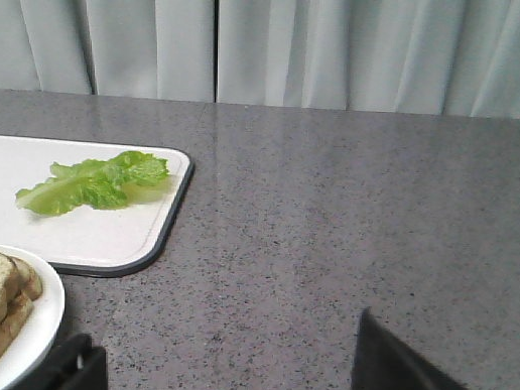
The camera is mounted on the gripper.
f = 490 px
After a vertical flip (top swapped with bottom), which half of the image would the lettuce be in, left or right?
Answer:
Left
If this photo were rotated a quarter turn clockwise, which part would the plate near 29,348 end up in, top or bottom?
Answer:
Top
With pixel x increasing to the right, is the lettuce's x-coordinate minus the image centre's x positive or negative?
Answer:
Negative
